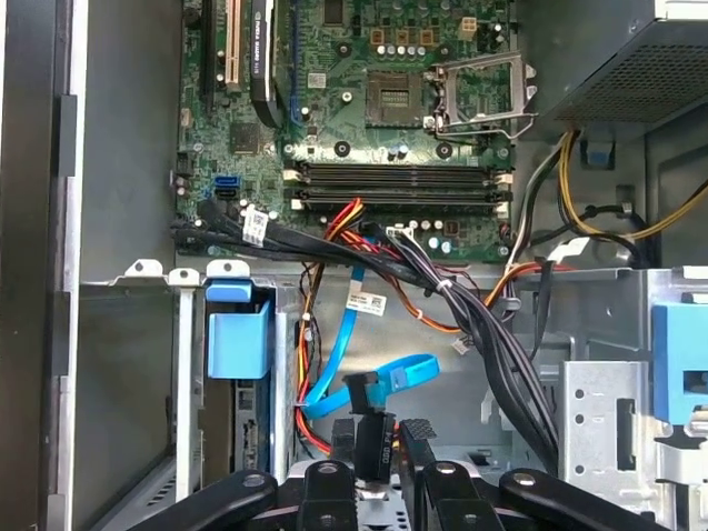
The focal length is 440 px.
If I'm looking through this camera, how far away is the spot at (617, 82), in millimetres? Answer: 242 millimetres.
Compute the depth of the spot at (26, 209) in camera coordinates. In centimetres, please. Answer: 16.0 centimetres.
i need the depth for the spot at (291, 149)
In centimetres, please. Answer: 31.9 centimetres.
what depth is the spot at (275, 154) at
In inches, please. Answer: 12.6 inches.
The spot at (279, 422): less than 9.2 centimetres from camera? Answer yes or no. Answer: No.
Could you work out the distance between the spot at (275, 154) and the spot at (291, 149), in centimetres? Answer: 1.3 centimetres.
